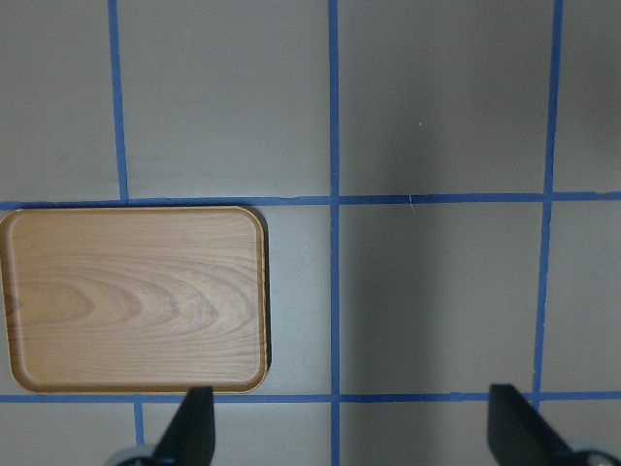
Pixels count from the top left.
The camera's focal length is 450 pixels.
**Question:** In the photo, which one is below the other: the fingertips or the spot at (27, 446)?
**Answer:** the spot at (27, 446)

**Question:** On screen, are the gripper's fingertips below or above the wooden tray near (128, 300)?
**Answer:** below

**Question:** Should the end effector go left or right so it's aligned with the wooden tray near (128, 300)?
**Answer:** left

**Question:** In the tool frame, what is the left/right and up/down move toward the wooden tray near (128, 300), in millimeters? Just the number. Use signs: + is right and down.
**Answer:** -232, 60

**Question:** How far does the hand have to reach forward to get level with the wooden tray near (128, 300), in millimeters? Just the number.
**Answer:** 370

